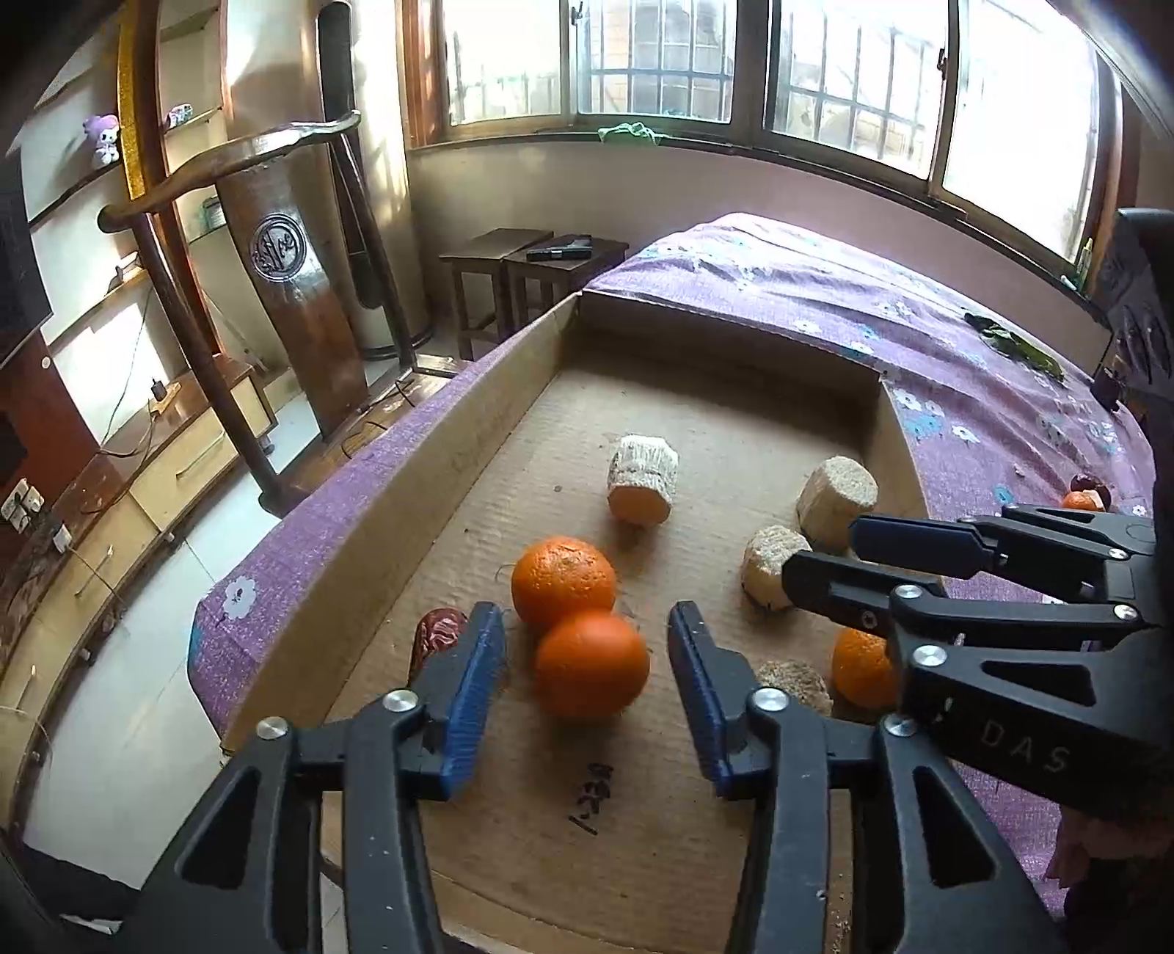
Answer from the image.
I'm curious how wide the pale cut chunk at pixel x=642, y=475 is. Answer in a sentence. I'd estimate 2.7 centimetres.
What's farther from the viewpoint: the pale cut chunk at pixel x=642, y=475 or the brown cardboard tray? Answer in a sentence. The brown cardboard tray is further away.
